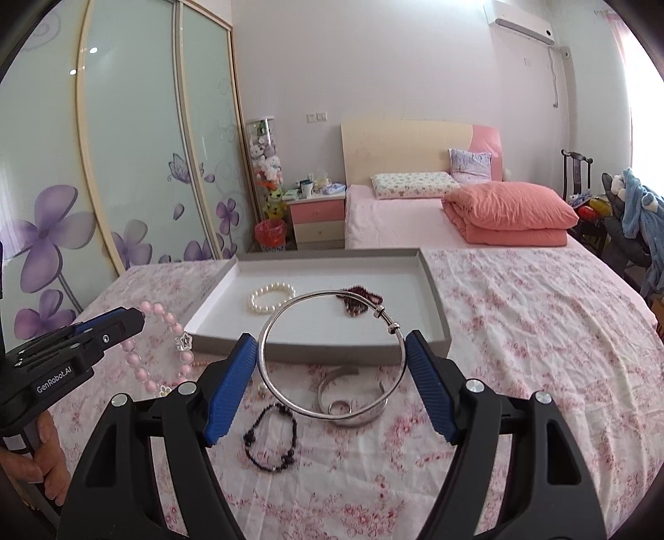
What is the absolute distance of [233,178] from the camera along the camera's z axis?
188.7 centimetres

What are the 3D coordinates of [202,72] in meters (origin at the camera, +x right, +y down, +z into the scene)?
(-0.927, -1.423, 1.255)

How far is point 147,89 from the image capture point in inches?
32.62

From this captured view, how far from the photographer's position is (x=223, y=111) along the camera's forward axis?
64.47 inches

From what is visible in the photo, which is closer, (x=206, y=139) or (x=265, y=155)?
(x=206, y=139)

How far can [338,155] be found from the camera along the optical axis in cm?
207.2

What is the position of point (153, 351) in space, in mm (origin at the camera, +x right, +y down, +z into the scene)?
(-252, 116, 286)

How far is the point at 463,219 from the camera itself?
1.210 meters

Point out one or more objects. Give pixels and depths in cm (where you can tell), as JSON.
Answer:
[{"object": "small silver ring", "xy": [340, 407]}, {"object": "tray", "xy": [437, 309], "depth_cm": 28.4}, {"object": "thin silver bangle", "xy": [286, 399]}, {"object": "black bead bracelet", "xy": [270, 440]}, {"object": "wide silver cuff", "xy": [365, 416]}]

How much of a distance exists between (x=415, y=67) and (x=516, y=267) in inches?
85.11

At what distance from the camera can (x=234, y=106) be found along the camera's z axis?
1809 millimetres

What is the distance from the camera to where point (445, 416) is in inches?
2.57

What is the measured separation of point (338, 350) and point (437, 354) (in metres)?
0.100

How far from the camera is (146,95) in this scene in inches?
32.88

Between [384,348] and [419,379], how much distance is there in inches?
5.68

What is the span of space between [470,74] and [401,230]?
1820mm

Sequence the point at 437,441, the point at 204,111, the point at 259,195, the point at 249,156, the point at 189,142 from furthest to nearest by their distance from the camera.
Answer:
the point at 259,195
the point at 249,156
the point at 204,111
the point at 189,142
the point at 437,441
